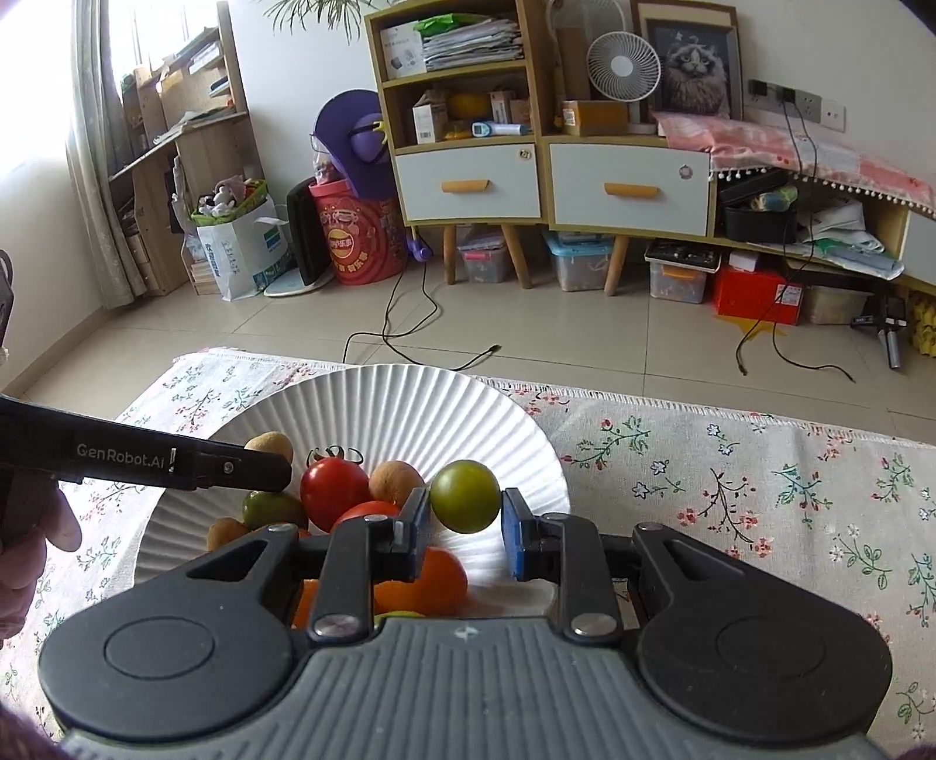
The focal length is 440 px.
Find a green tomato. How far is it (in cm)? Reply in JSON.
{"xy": [466, 491], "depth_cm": 13.5}
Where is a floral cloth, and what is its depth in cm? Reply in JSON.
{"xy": [807, 531], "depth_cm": 16.5}
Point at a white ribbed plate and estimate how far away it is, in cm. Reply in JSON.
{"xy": [427, 418], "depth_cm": 23.2}
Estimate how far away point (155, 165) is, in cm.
145.0
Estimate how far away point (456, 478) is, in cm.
13.7
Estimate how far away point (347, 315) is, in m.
1.16
